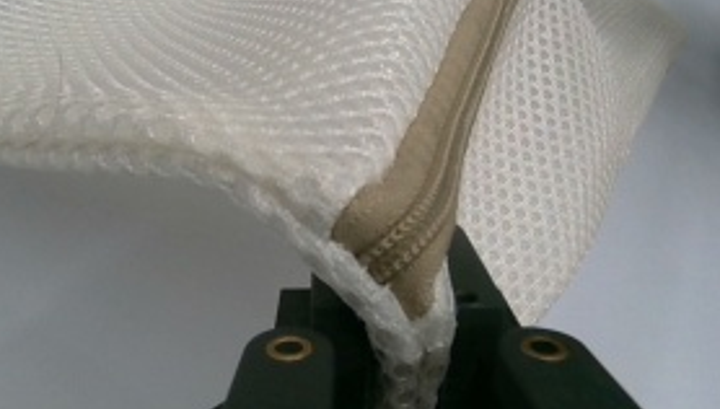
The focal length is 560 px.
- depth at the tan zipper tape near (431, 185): 3 inches.
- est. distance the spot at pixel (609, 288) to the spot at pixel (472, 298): 5 inches.
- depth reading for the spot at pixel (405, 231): 3 inches.
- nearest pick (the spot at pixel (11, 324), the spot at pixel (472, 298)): The spot at pixel (472, 298).
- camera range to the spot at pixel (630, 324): 7 inches.
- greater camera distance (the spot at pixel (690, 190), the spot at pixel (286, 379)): The spot at pixel (690, 190).
